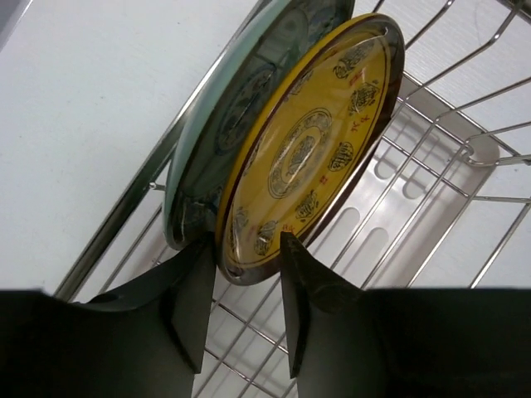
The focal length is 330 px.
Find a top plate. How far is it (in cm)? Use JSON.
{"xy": [314, 132], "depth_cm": 17.4}
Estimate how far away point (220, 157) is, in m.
0.12
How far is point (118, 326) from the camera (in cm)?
5.0
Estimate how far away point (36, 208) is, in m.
0.27
